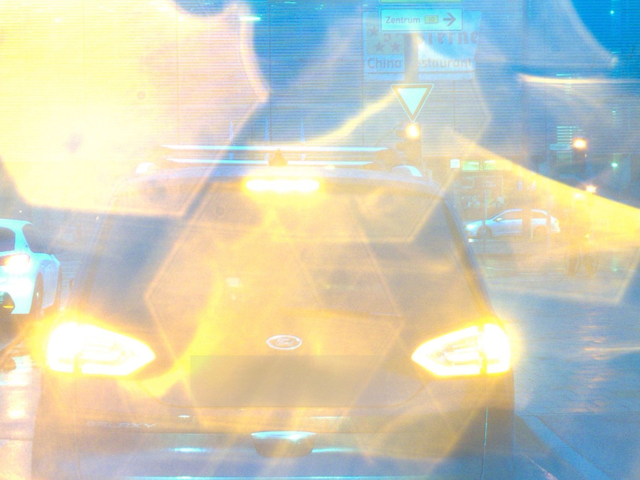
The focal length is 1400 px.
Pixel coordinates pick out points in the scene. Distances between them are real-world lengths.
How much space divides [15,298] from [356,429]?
13.7 m

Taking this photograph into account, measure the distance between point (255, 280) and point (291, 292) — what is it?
144 millimetres

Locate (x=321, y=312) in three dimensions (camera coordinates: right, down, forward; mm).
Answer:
(3, 244, 4720)

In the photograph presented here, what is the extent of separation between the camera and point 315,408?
469cm

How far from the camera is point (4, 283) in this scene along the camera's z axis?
17.8m

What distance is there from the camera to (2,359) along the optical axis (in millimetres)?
17809

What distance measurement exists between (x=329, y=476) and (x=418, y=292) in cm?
68

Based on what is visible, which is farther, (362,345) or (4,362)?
(4,362)

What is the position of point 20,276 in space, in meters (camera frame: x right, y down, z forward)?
(-3.81, 0.45, 17.86)

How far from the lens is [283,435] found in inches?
184

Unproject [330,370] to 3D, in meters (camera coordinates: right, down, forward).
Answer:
(0.04, 0.44, 4.72)

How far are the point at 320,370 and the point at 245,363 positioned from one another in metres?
0.25

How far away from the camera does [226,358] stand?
473 cm

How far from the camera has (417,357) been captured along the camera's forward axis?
15.6 feet

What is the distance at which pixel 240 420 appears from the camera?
466cm

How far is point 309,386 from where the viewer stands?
15.6ft

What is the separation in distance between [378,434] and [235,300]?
0.66m

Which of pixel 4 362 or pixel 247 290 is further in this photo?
pixel 4 362

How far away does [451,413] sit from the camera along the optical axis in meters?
4.71

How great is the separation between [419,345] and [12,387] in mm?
13804
